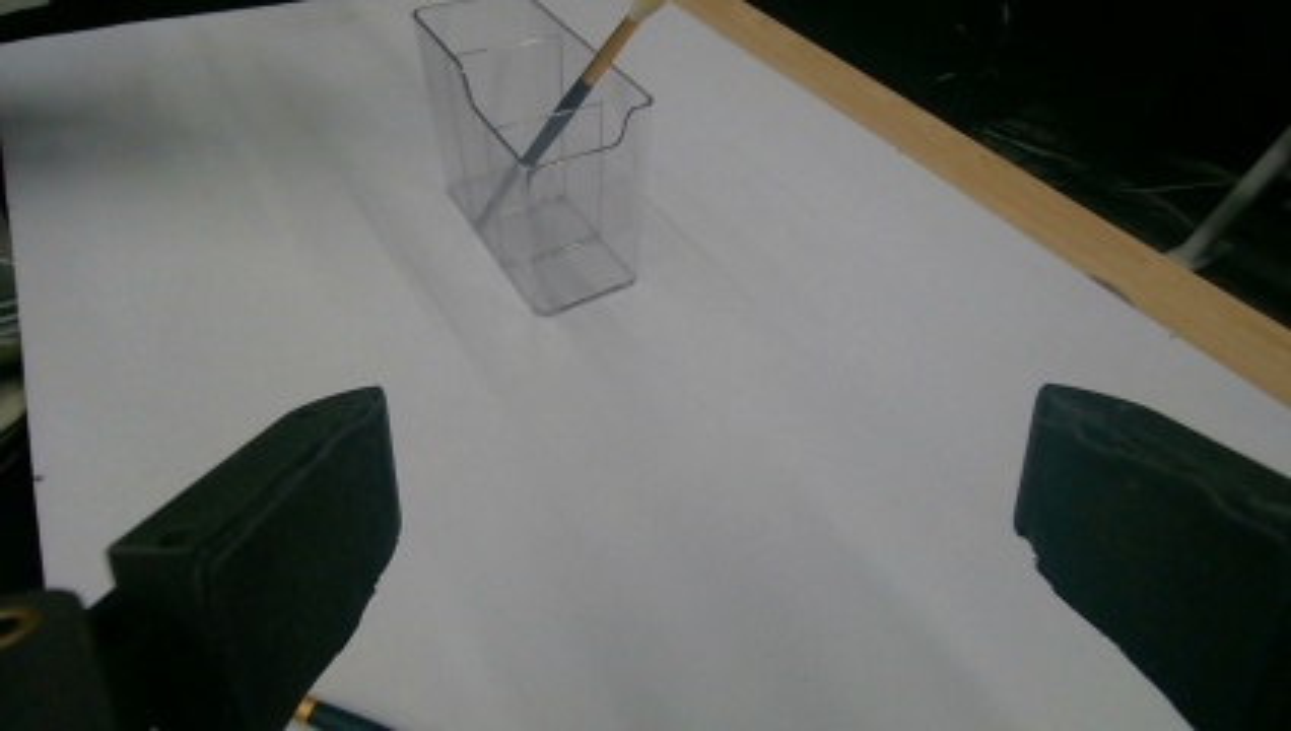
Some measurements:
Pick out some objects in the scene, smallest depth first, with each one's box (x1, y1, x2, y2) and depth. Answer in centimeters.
clear plastic container: [414, 0, 652, 314], 30.2 cm
blue paintbrush: [475, 0, 664, 225], 30.6 cm

